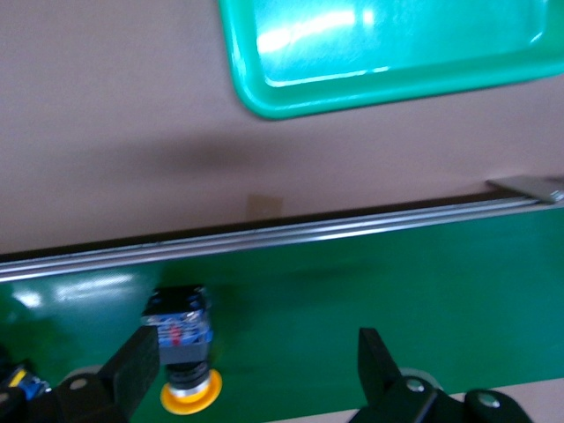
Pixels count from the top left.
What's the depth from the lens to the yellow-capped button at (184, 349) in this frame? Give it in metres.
0.208 metres
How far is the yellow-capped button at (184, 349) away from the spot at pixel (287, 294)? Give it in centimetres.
7.3 centimetres
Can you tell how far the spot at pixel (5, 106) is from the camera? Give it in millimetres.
246 millimetres
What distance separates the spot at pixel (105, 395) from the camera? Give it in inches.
4.0 inches
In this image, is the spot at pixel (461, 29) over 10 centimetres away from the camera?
yes
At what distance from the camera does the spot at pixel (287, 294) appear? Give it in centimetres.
22.9 centimetres
